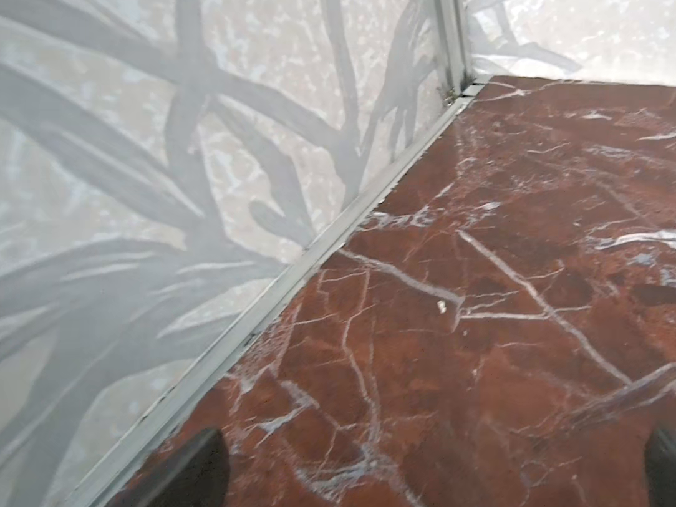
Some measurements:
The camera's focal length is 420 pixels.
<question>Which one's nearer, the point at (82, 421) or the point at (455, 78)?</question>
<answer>the point at (82, 421)</answer>
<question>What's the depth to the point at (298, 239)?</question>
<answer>approximately 40.5 cm</answer>
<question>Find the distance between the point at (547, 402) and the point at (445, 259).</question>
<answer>approximately 10.9 cm</answer>
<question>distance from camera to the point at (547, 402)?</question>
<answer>approximately 18.9 cm</answer>
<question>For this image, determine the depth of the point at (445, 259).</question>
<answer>approximately 27.4 cm</answer>
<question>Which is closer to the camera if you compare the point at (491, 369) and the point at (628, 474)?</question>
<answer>the point at (628, 474)</answer>
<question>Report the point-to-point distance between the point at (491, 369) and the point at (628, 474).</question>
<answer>approximately 7.3 cm</answer>
